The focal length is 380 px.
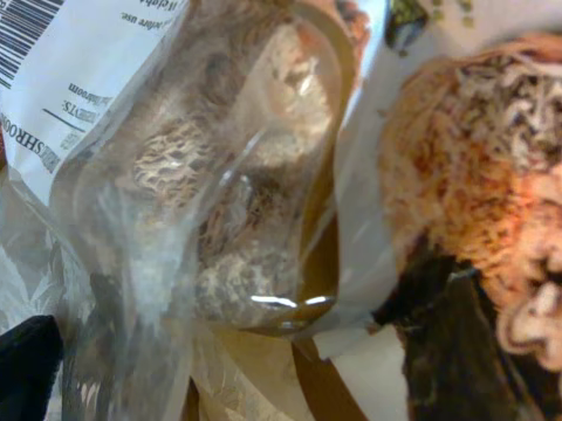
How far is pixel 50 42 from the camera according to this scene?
7.3 centimetres

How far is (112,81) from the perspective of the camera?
75 millimetres

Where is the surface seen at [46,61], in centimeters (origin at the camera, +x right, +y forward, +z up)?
(-4.9, 7.4, 3.1)

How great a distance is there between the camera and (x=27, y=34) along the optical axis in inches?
2.87

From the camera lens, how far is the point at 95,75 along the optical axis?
0.245 feet

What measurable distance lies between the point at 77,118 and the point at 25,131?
1.2 centimetres

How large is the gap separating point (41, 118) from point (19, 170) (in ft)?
0.043

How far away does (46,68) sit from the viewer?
0.242ft

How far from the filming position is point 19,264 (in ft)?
0.293

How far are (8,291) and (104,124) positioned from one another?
5.4 centimetres

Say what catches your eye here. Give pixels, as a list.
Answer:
- clear mushroom packet (211, 187)

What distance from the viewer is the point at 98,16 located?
74 millimetres

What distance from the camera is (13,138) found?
76mm

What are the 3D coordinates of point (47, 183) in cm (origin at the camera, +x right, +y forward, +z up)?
(-5.2, 7.9, 0.6)
